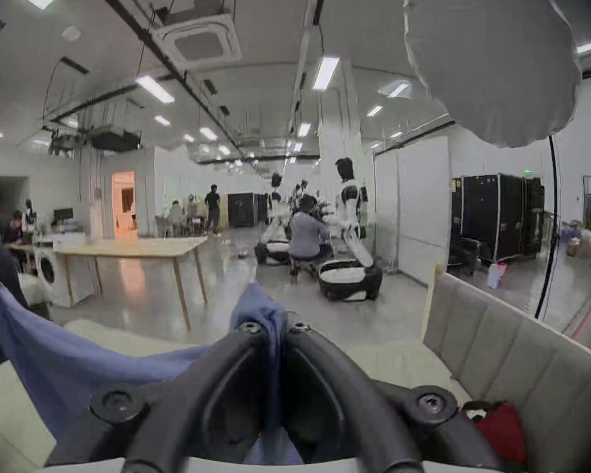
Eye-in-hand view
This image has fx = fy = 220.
[INFO] depth at the spot at pixel <165, 287>: 2.74 m
[INFO] the spot at pixel <327, 264> depth: 2.59 m
[INFO] the spot at pixel <110, 276>/the spot at pixel <391, 89> farther from lens: The spot at pixel <391, 89>
[INFO] dist the spot at pixel <110, 276> to the spot at pixel <297, 280>: 3.17 m
[INFO] the spot at pixel <143, 273> to the spot at pixel <305, 51> dist: 5.33 m
